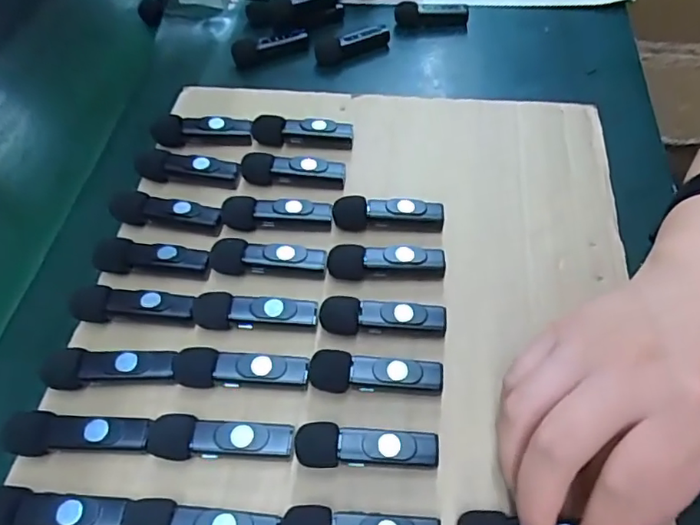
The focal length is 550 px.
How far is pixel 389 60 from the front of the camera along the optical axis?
0.469m

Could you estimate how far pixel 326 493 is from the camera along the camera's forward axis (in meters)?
0.249

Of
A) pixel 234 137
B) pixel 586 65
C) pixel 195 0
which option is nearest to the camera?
pixel 234 137

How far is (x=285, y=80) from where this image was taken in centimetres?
47.1

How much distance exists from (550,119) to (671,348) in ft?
0.706

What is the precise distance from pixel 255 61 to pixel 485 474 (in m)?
0.373

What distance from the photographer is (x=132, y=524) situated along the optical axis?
236 millimetres

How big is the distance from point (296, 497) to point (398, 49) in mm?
373

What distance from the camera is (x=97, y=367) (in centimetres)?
27.6

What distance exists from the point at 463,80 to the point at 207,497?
1.173 ft

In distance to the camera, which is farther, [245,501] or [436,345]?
[436,345]

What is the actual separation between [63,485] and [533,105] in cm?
35.3

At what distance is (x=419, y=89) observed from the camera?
445mm

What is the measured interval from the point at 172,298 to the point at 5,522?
0.385 ft

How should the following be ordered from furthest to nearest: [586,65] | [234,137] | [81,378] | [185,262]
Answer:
[586,65] > [234,137] > [185,262] > [81,378]

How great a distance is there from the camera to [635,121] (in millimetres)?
416

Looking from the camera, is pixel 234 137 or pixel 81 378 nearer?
pixel 81 378

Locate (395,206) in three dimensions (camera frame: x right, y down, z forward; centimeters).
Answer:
(2.7, -3.3, 32.3)

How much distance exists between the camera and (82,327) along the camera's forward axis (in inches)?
11.85

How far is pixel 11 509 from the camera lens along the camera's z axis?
9.50 inches

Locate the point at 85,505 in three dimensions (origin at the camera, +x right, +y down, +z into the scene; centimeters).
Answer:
(-11.0, 10.2, 24.0)

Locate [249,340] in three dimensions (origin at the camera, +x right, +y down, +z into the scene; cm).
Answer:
(-5.3, 4.1, 29.5)

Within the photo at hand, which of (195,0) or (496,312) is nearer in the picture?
(496,312)
